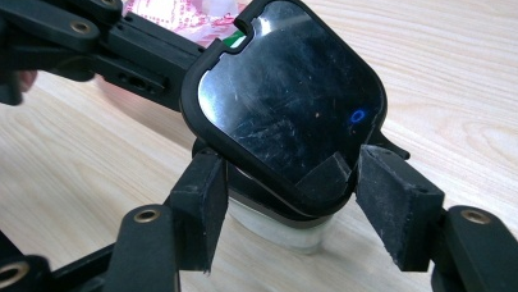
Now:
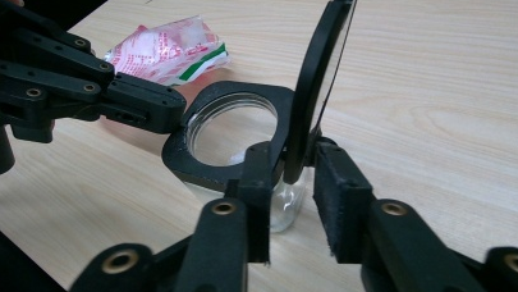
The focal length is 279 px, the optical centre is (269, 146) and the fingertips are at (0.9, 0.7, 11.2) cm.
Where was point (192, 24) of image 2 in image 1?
out of view
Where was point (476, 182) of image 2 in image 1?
out of view
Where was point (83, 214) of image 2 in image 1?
[79, 198]
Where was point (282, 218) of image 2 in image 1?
[312, 241]
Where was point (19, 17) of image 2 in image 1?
out of view
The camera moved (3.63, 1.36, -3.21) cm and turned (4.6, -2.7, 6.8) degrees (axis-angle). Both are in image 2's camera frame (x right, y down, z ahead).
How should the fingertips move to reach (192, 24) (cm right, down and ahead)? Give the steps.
Match in image 1: out of view, so can't triangulate
Depth ≈ 28.8 cm
Right of the camera = (x - centre x) * depth / focal length = (192 - 269) * 28.8 / 279 = -7.9 cm
Down from the camera = (y - centre y) * depth / focal length = (24 - 146) * 28.8 / 279 = -12.6 cm
Offset = (right, down, depth) - fingertips = (-7.9, -12.6, 28.8) - (0.9, 0.7, 11.2) = (-8.8, -13.3, 17.6) cm
Between the fingers? no
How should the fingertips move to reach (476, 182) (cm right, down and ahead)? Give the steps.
Match in image 1: out of view, so can't triangulate
Depth ≈ 19.8 cm
Right of the camera ≈ 14.9 cm
Down from the camera ≈ 2.6 cm
Offset = (right, down, depth) - fingertips = (14.9, 2.6, 19.8) - (0.9, 0.7, 11.2) = (14.0, 1.9, 8.6) cm
Between the fingers? no
